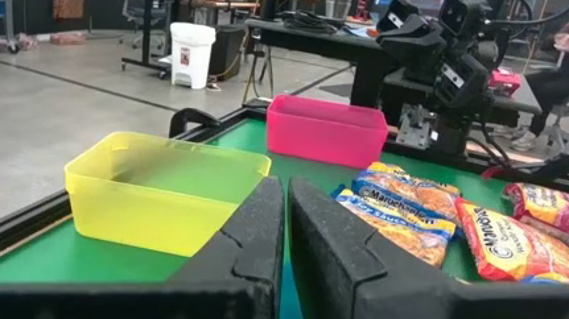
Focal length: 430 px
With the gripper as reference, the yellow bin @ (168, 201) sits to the left.
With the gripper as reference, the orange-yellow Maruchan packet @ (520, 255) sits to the right.
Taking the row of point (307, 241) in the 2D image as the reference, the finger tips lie above it.
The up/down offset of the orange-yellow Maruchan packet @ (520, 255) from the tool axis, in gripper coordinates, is 8 inches down.
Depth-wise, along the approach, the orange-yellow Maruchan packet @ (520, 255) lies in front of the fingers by 9 inches.
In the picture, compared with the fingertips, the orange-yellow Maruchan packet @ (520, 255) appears lower.
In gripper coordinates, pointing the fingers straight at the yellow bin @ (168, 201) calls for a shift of 3 inches left and 5 inches down.
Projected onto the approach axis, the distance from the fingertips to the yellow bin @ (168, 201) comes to 9 inches.
